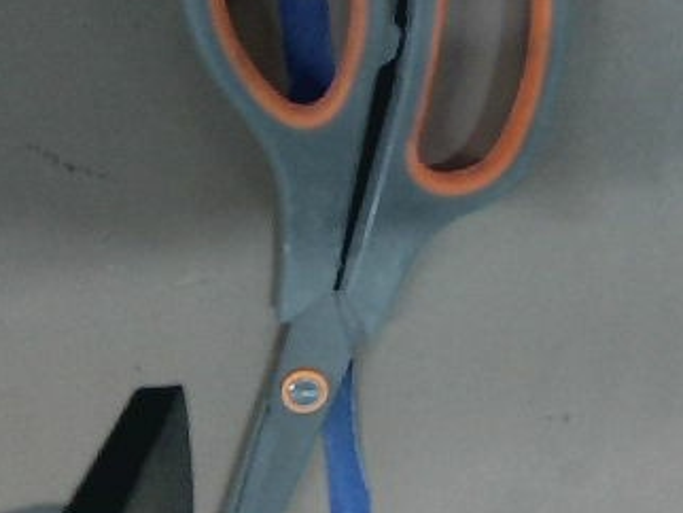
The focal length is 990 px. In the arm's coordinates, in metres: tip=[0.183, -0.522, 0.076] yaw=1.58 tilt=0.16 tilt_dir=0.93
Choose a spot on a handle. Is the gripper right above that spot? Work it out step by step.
Handle: at (414, 196)
Spot straight below the gripper: (435, 245)
Gap right in the picture ≈ -0.006 m
Gap up in the picture ≈ 0.015 m
Picture right, in the arm's axes = (cos(yaw), sin(yaw)) = (cos(1.58), sin(1.58)) = (-0.009, 1.000)
Picture up, in the arm's axes = (-sin(yaw), cos(yaw)) = (-1.000, -0.009)
Move = gap right × picture right + gap up × picture up = -0.006 × (-0.009, 1.000) + 0.015 × (-1.000, -0.009) = (-0.015, -0.006) m
Target = tip + move = (0.183, -0.522) + (-0.015, -0.006) = (0.168, -0.528) m
Length of the move = √((-0.015)² + (-0.006)²) = 0.016 m
Lined up (within 0.02 m)? 0.016 < 0.02, so yes
